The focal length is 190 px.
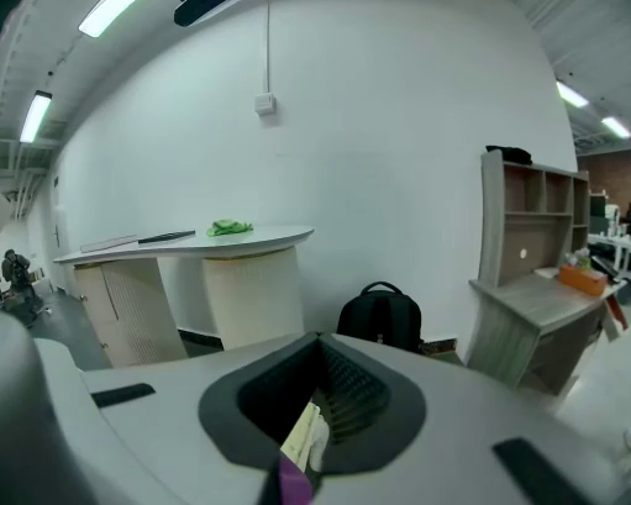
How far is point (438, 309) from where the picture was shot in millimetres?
815

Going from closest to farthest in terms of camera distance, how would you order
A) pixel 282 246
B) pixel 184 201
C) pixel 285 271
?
pixel 282 246 < pixel 285 271 < pixel 184 201

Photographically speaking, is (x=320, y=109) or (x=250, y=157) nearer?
(x=320, y=109)

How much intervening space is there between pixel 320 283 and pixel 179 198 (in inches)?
35.38

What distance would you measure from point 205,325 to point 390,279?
1.127m

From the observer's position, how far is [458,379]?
0.055 m

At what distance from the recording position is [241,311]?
461 mm

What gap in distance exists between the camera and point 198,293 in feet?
3.310

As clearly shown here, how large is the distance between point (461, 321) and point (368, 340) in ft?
1.966

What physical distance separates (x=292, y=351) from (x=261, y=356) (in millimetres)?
15

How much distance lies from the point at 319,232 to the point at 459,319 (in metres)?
0.863

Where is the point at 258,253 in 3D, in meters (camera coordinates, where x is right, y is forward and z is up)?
(-0.134, 0.431, -0.003)

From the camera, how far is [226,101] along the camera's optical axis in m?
0.736

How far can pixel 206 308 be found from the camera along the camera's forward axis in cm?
102.4

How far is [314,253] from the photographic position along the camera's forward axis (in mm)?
839

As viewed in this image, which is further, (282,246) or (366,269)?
(366,269)

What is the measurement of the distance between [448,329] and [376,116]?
3.607 feet

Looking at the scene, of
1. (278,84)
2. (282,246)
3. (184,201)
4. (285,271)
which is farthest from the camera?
(184,201)

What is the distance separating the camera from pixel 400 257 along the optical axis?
789 millimetres

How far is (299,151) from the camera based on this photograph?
2.464ft

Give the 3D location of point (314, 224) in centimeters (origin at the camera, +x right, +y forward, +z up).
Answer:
(-0.6, 81.1, 12.5)

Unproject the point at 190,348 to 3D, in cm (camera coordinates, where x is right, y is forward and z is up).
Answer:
(-83.4, 104.6, -65.2)

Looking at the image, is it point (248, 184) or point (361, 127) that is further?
point (248, 184)
